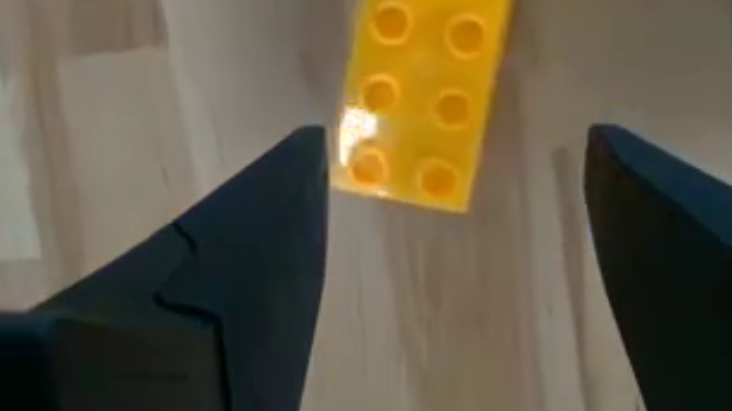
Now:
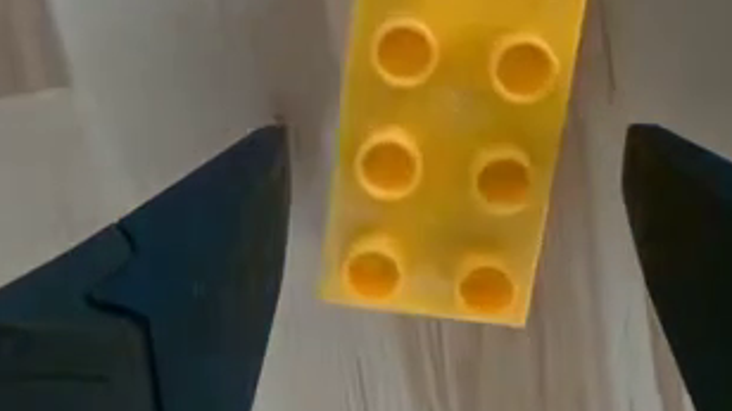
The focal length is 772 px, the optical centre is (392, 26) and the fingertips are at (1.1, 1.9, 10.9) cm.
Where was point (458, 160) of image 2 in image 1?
[424, 94]
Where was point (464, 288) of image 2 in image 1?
[424, 179]
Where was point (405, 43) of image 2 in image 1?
[392, 17]
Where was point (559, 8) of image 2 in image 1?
out of view
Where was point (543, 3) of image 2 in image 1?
out of view
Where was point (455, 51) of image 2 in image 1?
[424, 23]
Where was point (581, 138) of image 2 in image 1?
[510, 86]
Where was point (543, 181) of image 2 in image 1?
[478, 112]
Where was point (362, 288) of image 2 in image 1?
[359, 177]
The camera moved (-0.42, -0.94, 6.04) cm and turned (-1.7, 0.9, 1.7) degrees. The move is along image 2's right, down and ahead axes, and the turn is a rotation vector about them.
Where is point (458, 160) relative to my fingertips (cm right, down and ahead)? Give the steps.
Same point in image 1: (424, 94)
Lens distortion: small
Without the rotation = (424, 94) rotated by (1.7, -0.9, -1.7) degrees = (413, 70)
Shift in y = 70 - 160 = -90 px
Pixels from centre = 70 - 26 = 44 px
Depth = (focal length × move down - pixels from centre × move ahead) / shift = (772 × (-0.94) - 44 × 6.04) / (-90) = (-725.68 - 265.76) / (-90) = -991.44 / (-90) = 11.0 cm
Right of the camera = (x - centre x) × depth / focal length = (458 - 392) × 11.0 / 772 = 0.9 cm
Down from the camera = (y - centre y) × depth / focal length = (160 - 26) × 11.0 / 772 = 1.9 cm
Offset = (right, down, depth) - fingertips = (0.9, 1.9, 11.0) - (1.1, 1.9, 10.9) = (-0.2, 0.0, 0.1) cm
Between the fingers? yes
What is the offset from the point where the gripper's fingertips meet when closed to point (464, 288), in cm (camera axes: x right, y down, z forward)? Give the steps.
Same point in image 1: (424, 179)
Lens distortion: small
Without the rotation = (424, 179) rotated by (1.7, -0.9, -1.7) degrees = (416, 154)
Shift in y = 154 - 288 = -134 px
Pixels from centre = 154 - 26 = 128 px
Depth = (focal length × move down - pixels from centre × move ahead) / shift = (772 × (-0.94) - 128 × 6.04) / (-134) = (-725.68 - 773.12) / (-134) = -1498.8 / (-134) = 11.2 cm
Right of the camera = (x - centre x) × depth / focal length = (464 - 392) × 11.2 / 772 = 1.0 cm
Down from the camera = (y - centre y) × depth / focal length = (288 - 26) × 11.2 / 772 = 3.8 cm
Offset = (right, down, depth) - fingertips = (1.0, 3.8, 11.2) - (1.1, 1.9, 10.9) = (-0.1, 1.9, 0.3) cm
Between the fingers? no
